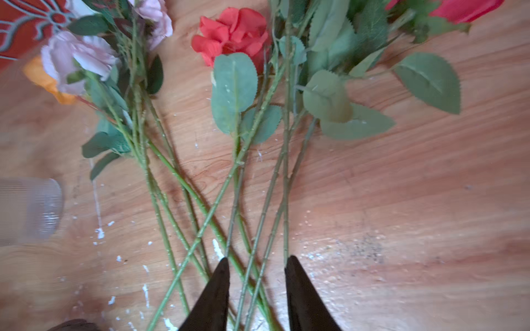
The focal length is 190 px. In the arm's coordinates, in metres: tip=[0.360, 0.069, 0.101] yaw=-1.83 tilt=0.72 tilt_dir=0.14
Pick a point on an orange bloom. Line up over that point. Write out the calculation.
Orange bloom: pixel (39, 80)
Where the gripper would land: (286, 234)
Error right in the image ≈ -0.325 m
Error up in the image ≈ 0.181 m
Image right, in the arm's axes = (cos(yaw), sin(yaw)) = (cos(-1.83), sin(-1.83)) = (-0.256, -0.967)
Image up, in the arm's axes = (-sin(yaw), cos(yaw)) = (0.967, -0.256)
Move = error right · image right + error up · image up = -0.325 · (-0.256, -0.967) + 0.181 · (0.967, -0.256) = (0.258, 0.268) m
Target = tip + move = (0.360, 0.069) + (0.258, 0.268) = (0.618, 0.337) m
Distance to move = √(0.258² + 0.268²) = 0.372 m
Lined up already (within 0.02 m)? 0.372 ≥ 0.02, so no
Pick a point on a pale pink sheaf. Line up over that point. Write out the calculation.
Pale pink sheaf: pixel (91, 51)
Where the gripper would land: (286, 234)
Error right in the image ≈ -0.219 m
Error up in the image ≈ 0.194 m
Image right, in the arm's axes = (cos(yaw), sin(yaw)) = (cos(-1.83), sin(-1.83)) = (-0.256, -0.967)
Image up, in the arm's axes = (-sin(yaw), cos(yaw)) = (0.967, -0.256)
Move = error right · image right + error up · image up = -0.219 · (-0.256, -0.967) + 0.194 · (0.967, -0.256) = (0.244, 0.162) m
Target = tip + move = (0.360, 0.069) + (0.244, 0.162) = (0.604, 0.231) m
Distance to move = √(0.244² + 0.162²) = 0.293 m
Lined up already (within 0.02 m)? 0.293 ≥ 0.02, so no
